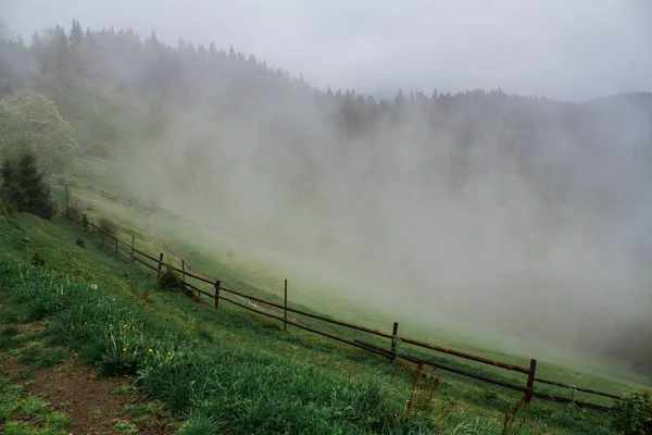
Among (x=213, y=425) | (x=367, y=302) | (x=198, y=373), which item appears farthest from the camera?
(x=367, y=302)

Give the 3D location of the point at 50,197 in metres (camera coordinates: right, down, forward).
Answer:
(-29.75, -2.17, 36.06)

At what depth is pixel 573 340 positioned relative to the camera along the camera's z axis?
46125 millimetres

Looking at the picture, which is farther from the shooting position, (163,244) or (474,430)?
(163,244)

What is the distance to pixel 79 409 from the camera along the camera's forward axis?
4.96m

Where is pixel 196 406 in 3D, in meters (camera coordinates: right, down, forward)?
(-1.87, 2.72, 4.82)

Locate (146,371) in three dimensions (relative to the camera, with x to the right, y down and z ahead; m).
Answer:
(-2.91, 2.49, 5.41)

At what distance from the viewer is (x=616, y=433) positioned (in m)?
10.5

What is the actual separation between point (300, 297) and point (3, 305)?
95.2 feet

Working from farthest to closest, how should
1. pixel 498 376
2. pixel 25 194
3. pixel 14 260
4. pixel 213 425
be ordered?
pixel 25 194 > pixel 498 376 > pixel 14 260 > pixel 213 425

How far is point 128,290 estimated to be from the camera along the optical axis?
15055 mm

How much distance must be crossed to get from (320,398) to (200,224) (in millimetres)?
66970

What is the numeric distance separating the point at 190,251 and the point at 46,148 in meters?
26.4

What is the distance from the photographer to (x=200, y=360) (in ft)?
19.3

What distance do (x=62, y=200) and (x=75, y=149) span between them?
34.5 ft

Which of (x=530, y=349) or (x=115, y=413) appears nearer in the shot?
(x=115, y=413)

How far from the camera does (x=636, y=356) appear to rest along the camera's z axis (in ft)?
135

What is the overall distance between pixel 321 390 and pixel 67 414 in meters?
3.68

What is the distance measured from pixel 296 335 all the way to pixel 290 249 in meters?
55.6

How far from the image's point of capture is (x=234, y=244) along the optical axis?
57219 mm

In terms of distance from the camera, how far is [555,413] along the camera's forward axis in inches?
464

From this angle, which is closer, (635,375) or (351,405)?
(351,405)

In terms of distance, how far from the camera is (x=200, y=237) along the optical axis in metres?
54.1
